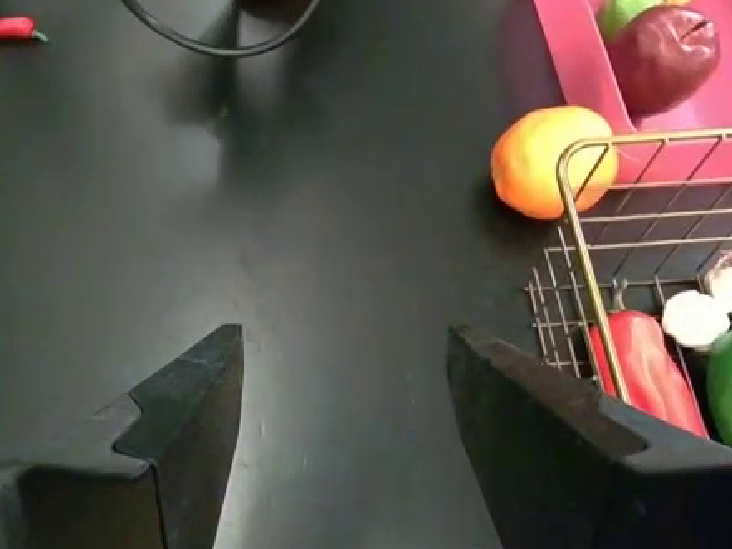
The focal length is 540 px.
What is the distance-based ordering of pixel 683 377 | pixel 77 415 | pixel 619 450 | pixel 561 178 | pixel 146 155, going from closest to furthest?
pixel 619 450, pixel 561 178, pixel 77 415, pixel 683 377, pixel 146 155

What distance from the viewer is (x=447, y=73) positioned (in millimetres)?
436

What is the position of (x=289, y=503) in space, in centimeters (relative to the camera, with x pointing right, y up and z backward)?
(-4.4, -13.0, -30.8)

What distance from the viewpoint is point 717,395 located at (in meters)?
0.322

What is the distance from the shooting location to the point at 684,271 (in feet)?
1.274

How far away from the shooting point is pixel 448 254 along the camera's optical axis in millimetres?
377

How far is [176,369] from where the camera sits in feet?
0.269

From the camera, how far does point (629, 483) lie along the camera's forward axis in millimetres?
61

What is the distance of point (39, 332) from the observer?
32.8 centimetres

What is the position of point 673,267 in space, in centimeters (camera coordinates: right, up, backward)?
(20.6, 0.5, -38.9)

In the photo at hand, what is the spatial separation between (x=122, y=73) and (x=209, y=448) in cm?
41.7

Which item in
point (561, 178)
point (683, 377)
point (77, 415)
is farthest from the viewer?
point (683, 377)

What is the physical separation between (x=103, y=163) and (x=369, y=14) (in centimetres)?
25.1

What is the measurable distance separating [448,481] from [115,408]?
0.285 metres

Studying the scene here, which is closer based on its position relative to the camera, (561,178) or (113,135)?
(561,178)

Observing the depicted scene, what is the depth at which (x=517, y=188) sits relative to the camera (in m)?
0.352

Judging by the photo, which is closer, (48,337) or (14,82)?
(48,337)

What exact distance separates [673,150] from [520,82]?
0.132 metres

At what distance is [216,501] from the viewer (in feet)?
0.276

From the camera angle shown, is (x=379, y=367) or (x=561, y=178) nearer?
(x=561, y=178)

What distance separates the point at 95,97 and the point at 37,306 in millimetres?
173

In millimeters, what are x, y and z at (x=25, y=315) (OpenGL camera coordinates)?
(-221, -27, -331)

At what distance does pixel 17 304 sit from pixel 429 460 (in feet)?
0.916
